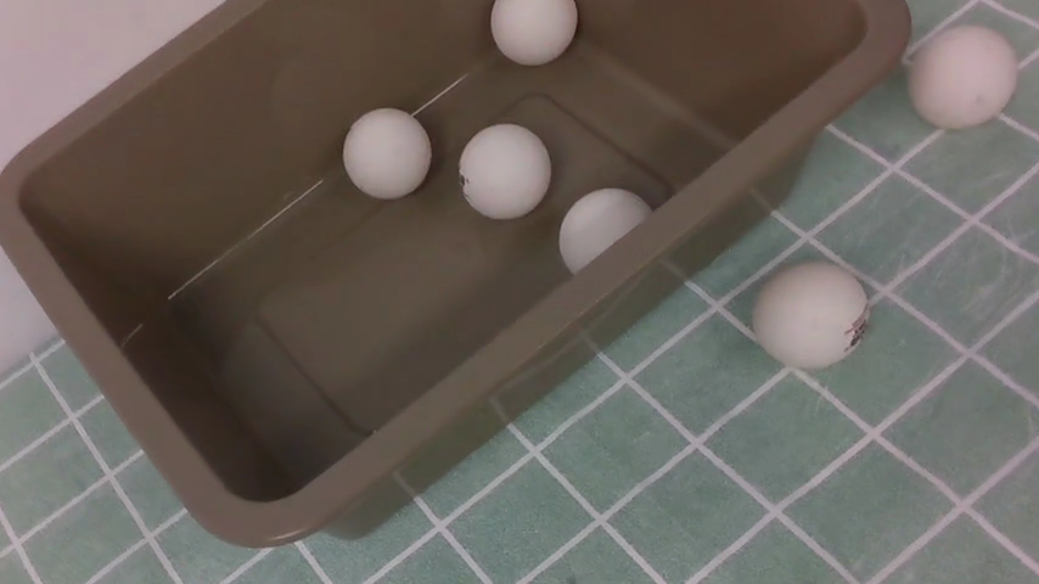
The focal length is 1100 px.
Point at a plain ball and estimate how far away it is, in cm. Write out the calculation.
Location: (964, 69)
Edge pixels: (962, 26), (962, 128)
Apparent size = 128 - 26 = 102 px
Actual size ≈ 4.0 cm
Distance from the camera = focal length × actual size / apparent size = 1100 × 4.0 / 102 = 43.1 cm
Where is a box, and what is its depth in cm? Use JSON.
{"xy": [298, 321], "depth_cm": 49.5}
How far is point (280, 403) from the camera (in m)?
0.475
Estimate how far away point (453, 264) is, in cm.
49.0
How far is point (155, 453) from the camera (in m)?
0.369
